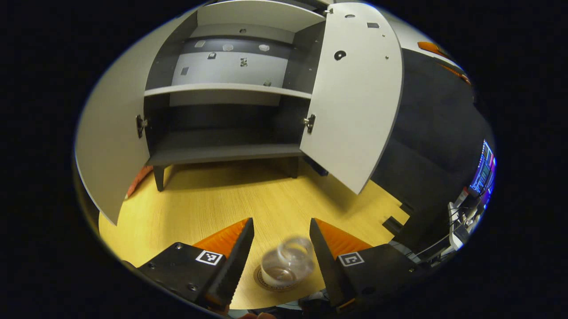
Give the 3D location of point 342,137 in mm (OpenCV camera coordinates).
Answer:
(123, -59, 275)

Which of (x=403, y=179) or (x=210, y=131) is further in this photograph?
(x=403, y=179)

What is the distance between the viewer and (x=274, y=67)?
0.481 metres

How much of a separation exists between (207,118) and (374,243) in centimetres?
72.1

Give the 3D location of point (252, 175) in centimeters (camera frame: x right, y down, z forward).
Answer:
(-10.0, 4.8, 44.2)

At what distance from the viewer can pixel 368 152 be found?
222 millimetres

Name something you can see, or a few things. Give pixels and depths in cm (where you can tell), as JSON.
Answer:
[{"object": "grey cabinet", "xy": [226, 91]}, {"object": "round coaster", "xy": [262, 283]}, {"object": "clear bottle", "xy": [287, 260]}, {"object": "yellow wooden table", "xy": [213, 204], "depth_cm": 30.5}]

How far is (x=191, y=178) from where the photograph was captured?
36.9 cm

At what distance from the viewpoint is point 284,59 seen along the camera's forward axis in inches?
18.35

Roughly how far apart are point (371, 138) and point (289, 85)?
43.0cm

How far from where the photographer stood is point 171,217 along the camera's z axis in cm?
22.9

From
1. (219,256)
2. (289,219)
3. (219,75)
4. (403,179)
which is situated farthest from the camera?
(403,179)

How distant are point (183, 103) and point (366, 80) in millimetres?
588

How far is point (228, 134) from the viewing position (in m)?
0.453

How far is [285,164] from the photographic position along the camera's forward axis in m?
0.535

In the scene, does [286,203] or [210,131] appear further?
[210,131]

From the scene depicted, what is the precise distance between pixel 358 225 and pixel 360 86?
1.237 ft

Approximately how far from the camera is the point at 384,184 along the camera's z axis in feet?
3.221
